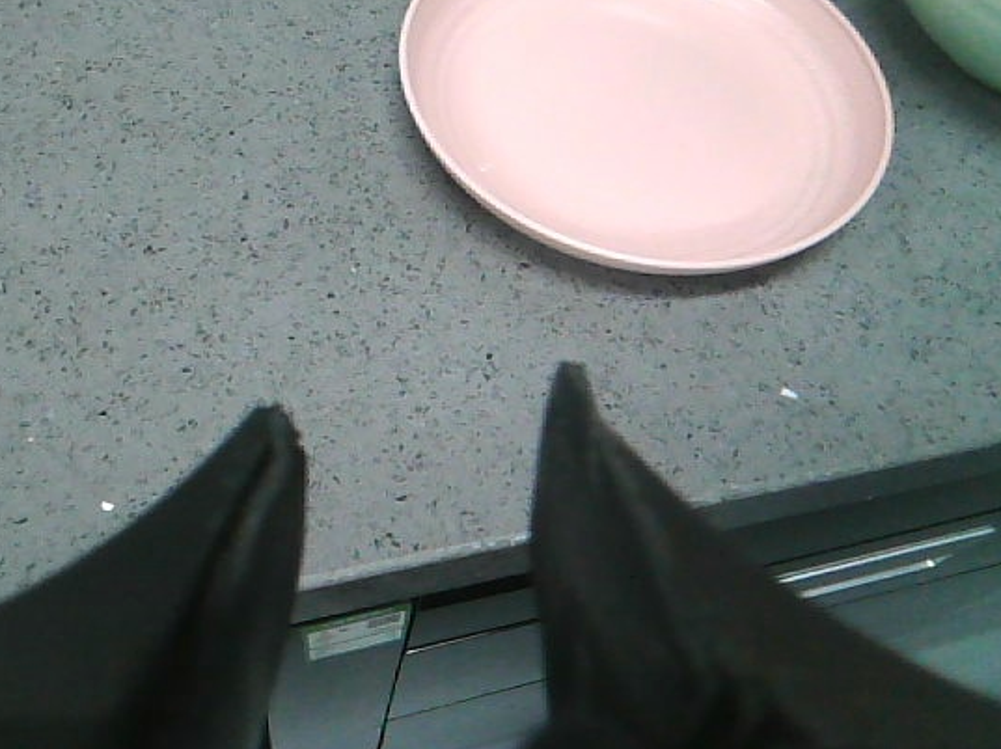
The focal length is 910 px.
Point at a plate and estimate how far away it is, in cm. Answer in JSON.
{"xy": [632, 84], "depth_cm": 39.4}
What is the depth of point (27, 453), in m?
0.284
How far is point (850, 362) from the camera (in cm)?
32.7
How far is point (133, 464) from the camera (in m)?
0.285
